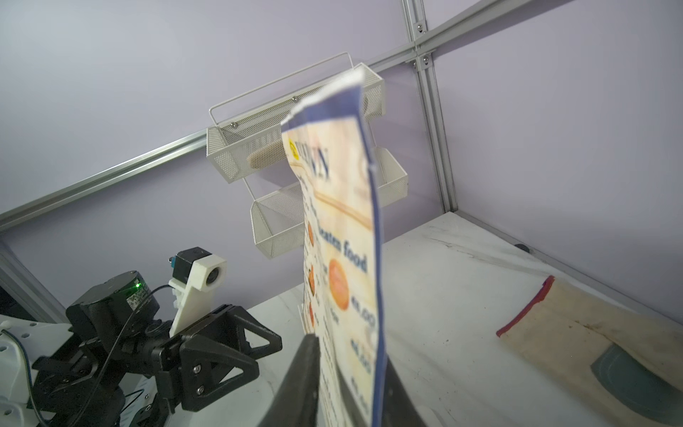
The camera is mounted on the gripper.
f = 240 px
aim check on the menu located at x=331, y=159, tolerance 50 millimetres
no
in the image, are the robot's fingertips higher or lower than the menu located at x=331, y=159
lower
